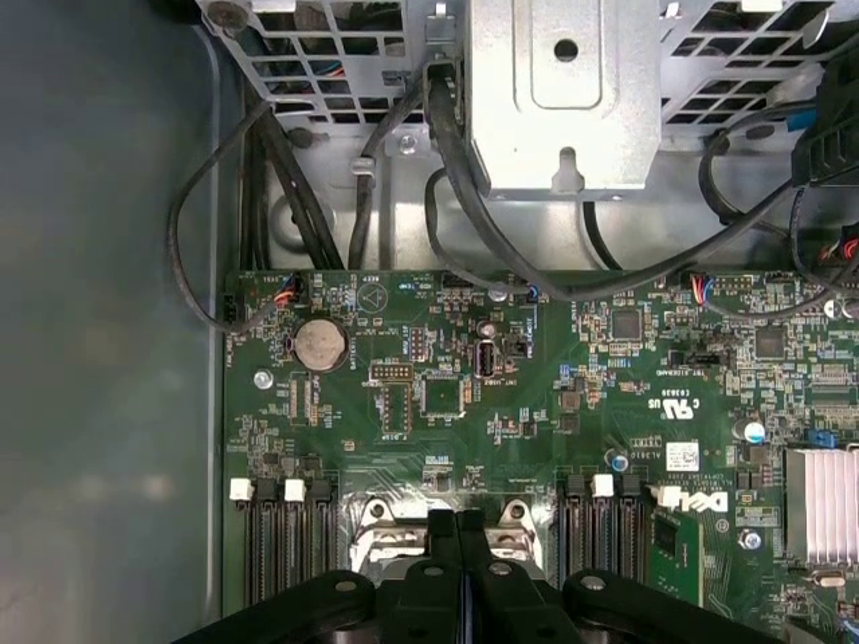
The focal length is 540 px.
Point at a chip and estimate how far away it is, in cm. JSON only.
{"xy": [624, 318], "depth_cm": 21.4}
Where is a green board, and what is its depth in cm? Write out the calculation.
Location: (642, 376)
Edge pixels: (224, 444), (782, 456)
Size in the image = sqrt((782 - 224)**2 + (456 - 444)**2) = 558 px
Actual size ~ 22.5 cm
Distance from the camera = focal length * actual size / size in the image = 540 * 22.5 / 558 = 21.8 cm
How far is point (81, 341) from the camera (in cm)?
13.2
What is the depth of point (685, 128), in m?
0.22
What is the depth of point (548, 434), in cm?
21.3
